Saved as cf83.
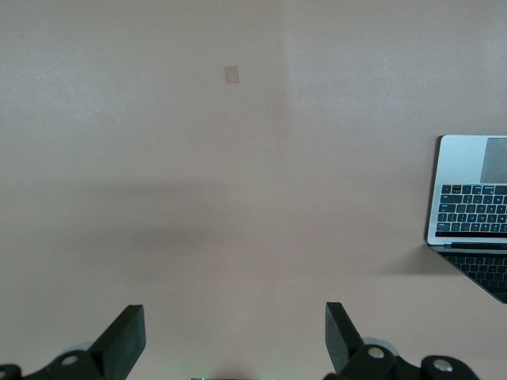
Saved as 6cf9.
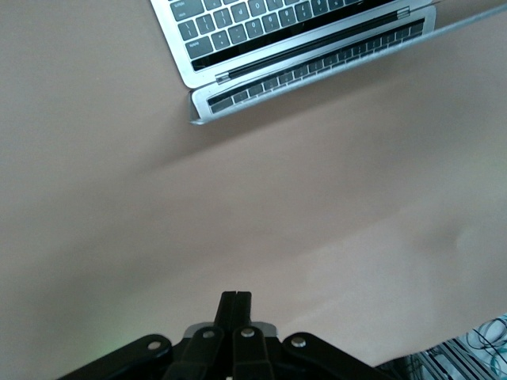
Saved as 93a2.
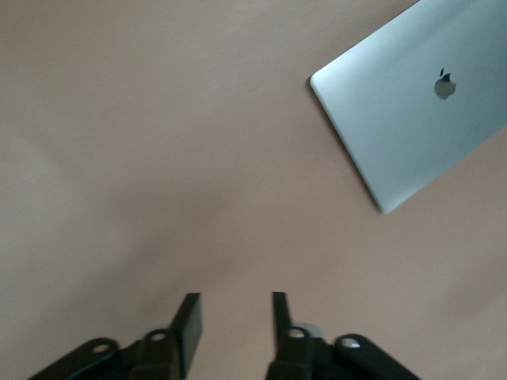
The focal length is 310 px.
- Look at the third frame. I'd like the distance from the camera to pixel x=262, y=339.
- 41.5cm
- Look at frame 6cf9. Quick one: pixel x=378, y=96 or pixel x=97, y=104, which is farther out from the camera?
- pixel x=378, y=96
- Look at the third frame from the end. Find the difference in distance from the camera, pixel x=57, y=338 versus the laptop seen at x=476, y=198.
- 9.1cm
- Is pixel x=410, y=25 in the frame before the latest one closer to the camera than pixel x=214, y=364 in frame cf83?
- yep
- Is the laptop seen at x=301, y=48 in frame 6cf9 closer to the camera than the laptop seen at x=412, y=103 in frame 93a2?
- yep
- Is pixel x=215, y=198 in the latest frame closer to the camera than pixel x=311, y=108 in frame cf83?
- yep
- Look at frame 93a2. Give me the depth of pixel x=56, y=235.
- 33.6cm
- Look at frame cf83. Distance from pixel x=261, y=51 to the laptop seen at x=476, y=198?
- 47.8cm
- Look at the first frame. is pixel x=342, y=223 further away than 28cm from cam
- yep
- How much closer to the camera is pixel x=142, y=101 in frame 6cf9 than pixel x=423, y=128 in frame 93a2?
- 7.2cm
